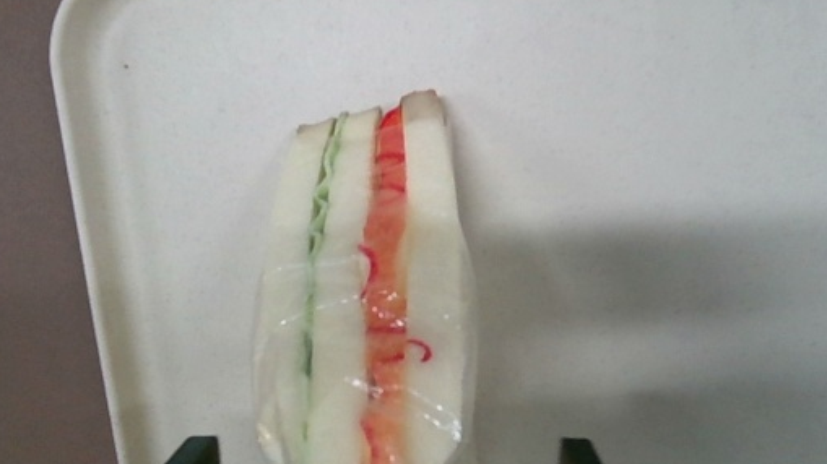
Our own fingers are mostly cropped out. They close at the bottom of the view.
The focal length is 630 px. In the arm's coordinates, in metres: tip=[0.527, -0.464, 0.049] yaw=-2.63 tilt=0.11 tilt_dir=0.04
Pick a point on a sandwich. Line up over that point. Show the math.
Sandwich: at (374, 370)
Spot straight below the gripper: (394, 451)
Offset right in the image ≈ 0.000 m
Offset up in the image ≈ 0.030 m
Image right, in the arm's axes = (cos(yaw), sin(yaw)) = (cos(-2.63), sin(-2.63)) = (-0.872, -0.490)
Image up, in the arm's axes = (-sin(yaw), cos(yaw)) = (0.490, -0.872)
Move = offset right × image right + offset up × image up = 0.000 × (-0.872, -0.490) + 0.030 × (0.490, -0.872) = (0.015, -0.026) m
Target = tip + move = (0.527, -0.464) + (0.015, -0.026) = (0.542, -0.490) m
Length of the move = √(0.015² + (-0.026)²) = 0.030 m
Already lined up (within 0.02 m)? 0.030 ≥ 0.02, so no
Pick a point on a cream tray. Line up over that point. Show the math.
Cream tray: at (696, 96)
Spot straight below the gripper: (394, 451)
Offset right in the image ≈ 0.085 m
Offset up in the image ≈ 0.094 m
Image right, in the arm's axes = (cos(yaw), sin(yaw)) = (cos(-2.63), sin(-2.63)) = (-0.872, -0.490)
Image up, in the arm's axes = (-sin(yaw), cos(yaw)) = (0.490, -0.872)
Move = offset right × image right + offset up × image up = 0.085 × (-0.872, -0.490) + 0.094 × (0.490, -0.872) = (-0.028, -0.124) m
Target = tip + move = (0.527, -0.464) + (-0.028, -0.124) = (0.499, -0.588) m
Length of the move = √((-0.028)² + (-0.124)²) = 0.127 m
Already lined up (within 0.02 m)? 0.127 ≥ 0.02, so no
